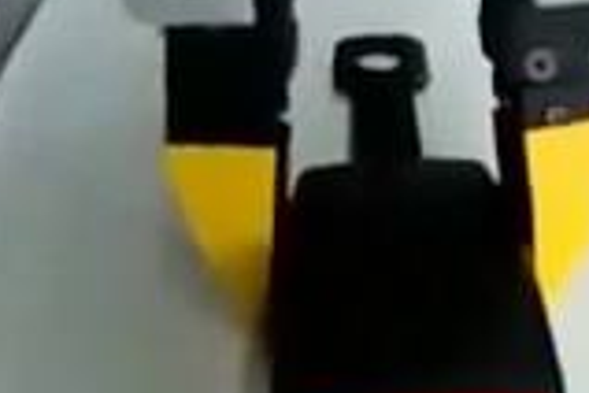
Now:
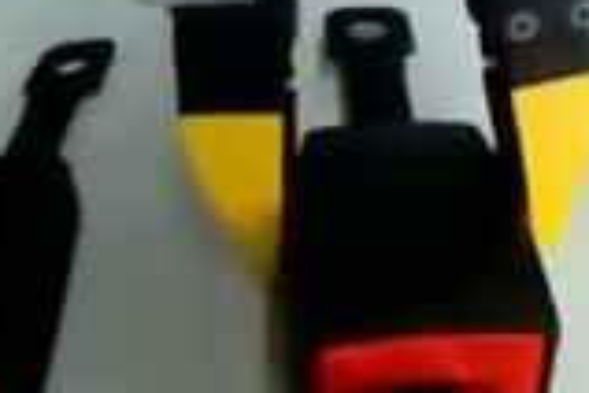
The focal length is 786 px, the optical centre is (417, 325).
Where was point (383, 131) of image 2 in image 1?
moved
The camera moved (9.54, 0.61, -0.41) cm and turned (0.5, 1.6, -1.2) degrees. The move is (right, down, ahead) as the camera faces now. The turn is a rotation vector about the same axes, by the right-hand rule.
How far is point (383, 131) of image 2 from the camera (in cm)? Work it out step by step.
In image 1: it moved, so can't triangulate
Depth ≈ 17.7 cm
